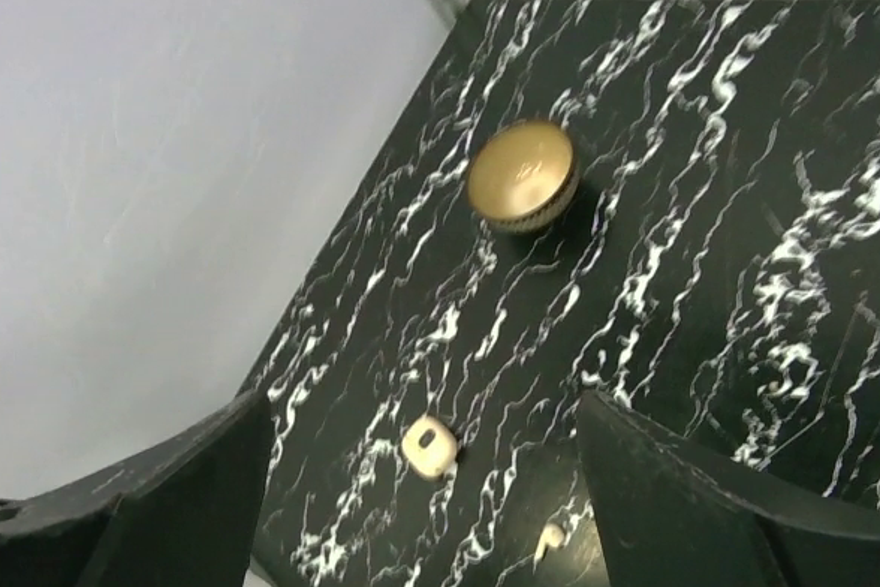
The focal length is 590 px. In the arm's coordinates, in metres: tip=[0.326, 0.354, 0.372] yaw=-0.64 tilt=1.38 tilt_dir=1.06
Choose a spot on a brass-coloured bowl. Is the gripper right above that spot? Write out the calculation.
Brass-coloured bowl: at (521, 175)
Spot straight below the gripper: (695, 542)
Error right in the picture ≈ -0.079 m
Error up in the picture ≈ 0.327 m
Picture right, in the arm's axes = (cos(yaw), sin(yaw)) = (cos(-0.64), sin(-0.64)) = (0.802, -0.597)
Picture up, in the arm's axes = (-sin(yaw), cos(yaw)) = (0.597, 0.802)
Move = error right · picture right + error up · picture up = -0.079 · (0.802, -0.597) + 0.327 · (0.597, 0.802) = (0.132, 0.309) m
Goal = tip + move = (0.326, 0.354) + (0.132, 0.309) = (0.458, 0.663) m
Length of the move = √(0.132² + 0.309²) = 0.336 m
Lined up (within 0.02 m)? 0.336 ≥ 0.02, so no
